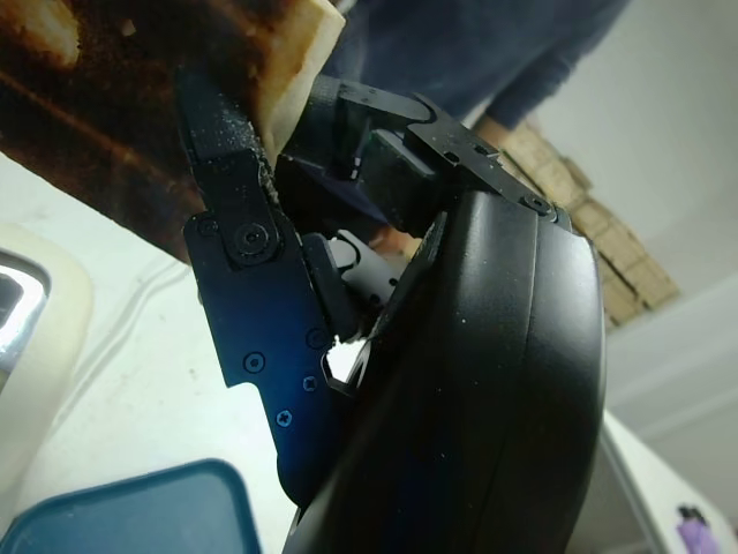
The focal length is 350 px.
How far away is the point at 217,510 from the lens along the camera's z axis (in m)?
0.288

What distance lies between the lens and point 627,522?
115.0 centimetres

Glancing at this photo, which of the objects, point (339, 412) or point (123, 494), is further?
point (123, 494)

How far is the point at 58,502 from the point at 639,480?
1.644 meters

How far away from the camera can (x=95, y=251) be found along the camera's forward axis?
36.6 centimetres

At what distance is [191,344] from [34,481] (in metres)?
0.166

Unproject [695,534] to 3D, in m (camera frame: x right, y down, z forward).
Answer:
(1.178, 0.915, 1.125)

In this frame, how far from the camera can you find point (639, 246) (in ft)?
9.726

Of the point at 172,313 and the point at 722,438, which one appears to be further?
the point at 722,438

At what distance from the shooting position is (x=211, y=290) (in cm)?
7.3

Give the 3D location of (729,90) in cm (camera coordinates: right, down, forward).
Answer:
(309.9, -149.9, 272.6)

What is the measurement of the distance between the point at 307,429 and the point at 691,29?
425.6 cm

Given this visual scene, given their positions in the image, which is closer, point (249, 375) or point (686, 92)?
point (249, 375)

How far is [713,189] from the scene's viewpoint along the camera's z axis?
297.5 cm

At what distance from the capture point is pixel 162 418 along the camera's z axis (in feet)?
1.009

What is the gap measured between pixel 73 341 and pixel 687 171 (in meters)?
4.280

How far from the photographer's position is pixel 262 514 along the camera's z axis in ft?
1.021

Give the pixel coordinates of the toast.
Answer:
(140, 94)
